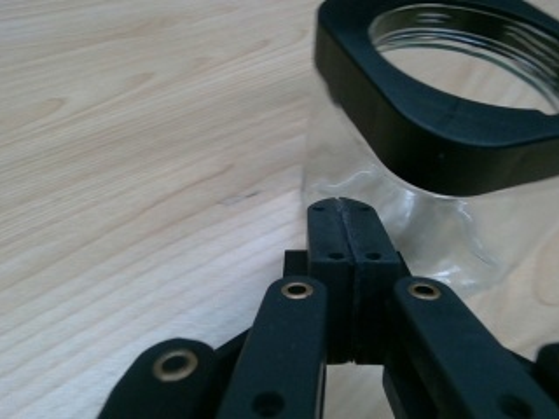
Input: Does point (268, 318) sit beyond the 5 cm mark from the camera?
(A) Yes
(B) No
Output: A
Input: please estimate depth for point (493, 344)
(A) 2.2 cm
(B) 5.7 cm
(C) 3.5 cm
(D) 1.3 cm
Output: B
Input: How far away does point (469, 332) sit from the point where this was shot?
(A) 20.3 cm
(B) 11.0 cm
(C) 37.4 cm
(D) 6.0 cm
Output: D
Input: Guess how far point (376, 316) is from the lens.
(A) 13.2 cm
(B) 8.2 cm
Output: B
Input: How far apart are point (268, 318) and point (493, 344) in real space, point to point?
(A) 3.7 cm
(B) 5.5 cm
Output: A
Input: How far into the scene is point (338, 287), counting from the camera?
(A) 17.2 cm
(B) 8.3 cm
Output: B
